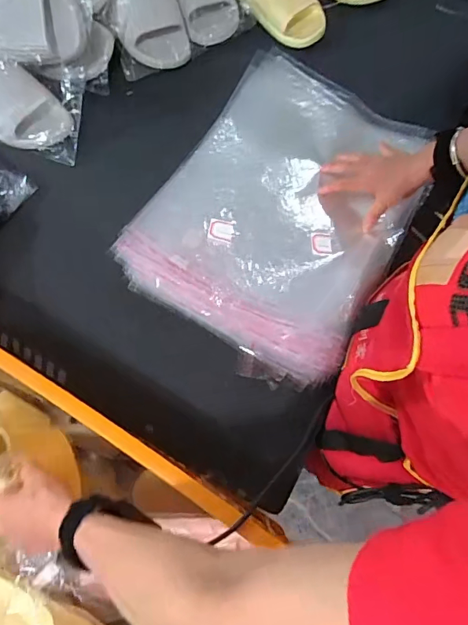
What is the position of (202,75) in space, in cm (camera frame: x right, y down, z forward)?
(-5.5, -41.8, 76.2)

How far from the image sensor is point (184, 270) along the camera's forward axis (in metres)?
0.573

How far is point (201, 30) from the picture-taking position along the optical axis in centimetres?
76.6

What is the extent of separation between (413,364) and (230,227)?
40.3 cm

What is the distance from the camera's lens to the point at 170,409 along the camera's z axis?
0.568 meters

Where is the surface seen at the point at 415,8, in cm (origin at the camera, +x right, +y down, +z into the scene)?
(33.8, -56.5, 80.9)

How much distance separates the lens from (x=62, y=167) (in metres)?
0.701

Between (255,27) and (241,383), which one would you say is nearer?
(241,383)

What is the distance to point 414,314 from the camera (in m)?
0.254

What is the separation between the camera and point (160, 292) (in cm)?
59.5

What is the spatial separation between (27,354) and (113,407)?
0.481ft

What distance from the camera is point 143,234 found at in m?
0.584

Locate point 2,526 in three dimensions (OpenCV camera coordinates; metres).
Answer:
(-0.224, 0.206, 0.414)

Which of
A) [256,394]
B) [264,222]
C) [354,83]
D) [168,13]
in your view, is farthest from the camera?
[354,83]

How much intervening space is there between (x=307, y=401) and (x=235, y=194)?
0.312 meters

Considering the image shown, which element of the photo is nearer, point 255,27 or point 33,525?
point 33,525

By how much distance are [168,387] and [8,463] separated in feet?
0.684

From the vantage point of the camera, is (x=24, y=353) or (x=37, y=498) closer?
(x=37, y=498)

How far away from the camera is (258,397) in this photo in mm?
567

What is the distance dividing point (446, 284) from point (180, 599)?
250 mm

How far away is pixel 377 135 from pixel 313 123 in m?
0.099

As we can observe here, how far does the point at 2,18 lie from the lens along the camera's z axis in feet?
2.248

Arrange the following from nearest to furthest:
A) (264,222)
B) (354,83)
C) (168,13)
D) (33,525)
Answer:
(33,525) → (264,222) → (168,13) → (354,83)
